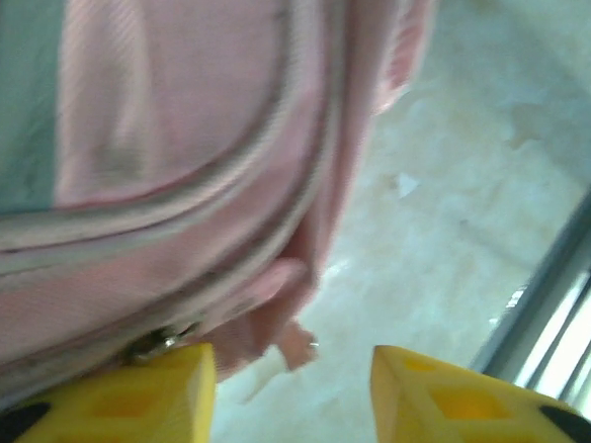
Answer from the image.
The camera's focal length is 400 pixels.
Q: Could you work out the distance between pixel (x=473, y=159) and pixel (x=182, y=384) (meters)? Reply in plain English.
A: A string stretched from pixel (x=473, y=159) to pixel (x=182, y=384) would measure 0.206 m.
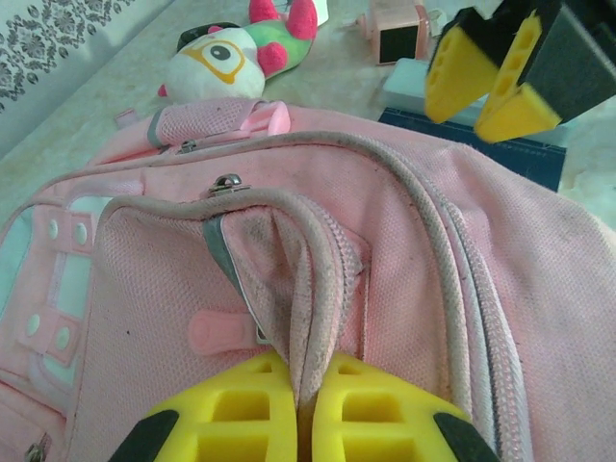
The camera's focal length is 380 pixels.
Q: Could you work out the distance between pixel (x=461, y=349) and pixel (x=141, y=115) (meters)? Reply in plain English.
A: A string stretched from pixel (x=461, y=349) to pixel (x=141, y=115) would measure 0.508 m.
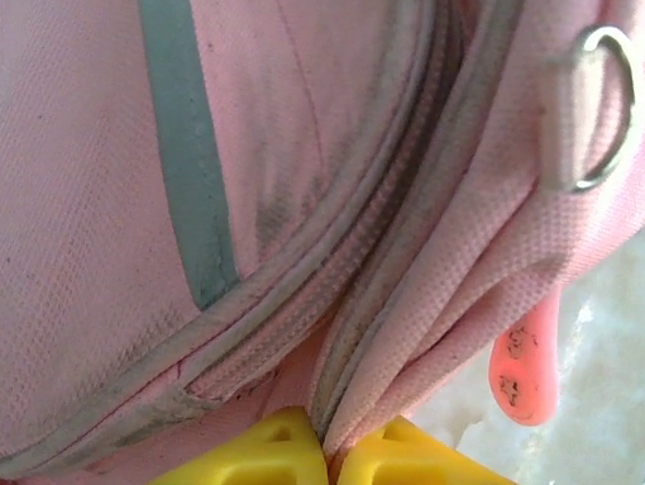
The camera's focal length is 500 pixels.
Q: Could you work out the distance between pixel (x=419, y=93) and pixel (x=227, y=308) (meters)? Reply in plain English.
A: A string stretched from pixel (x=419, y=93) to pixel (x=227, y=308) would measure 0.047 m.
